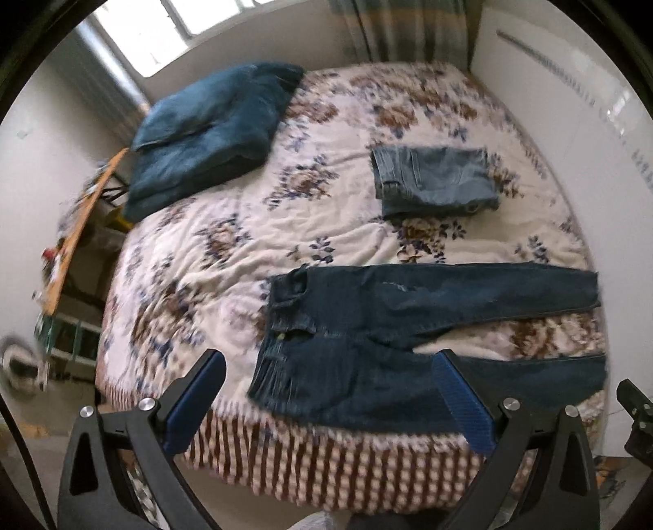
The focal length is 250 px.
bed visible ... Yes.
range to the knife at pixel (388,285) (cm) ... No knife in this image.
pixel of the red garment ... Not in view.
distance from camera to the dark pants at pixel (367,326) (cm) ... 46.1
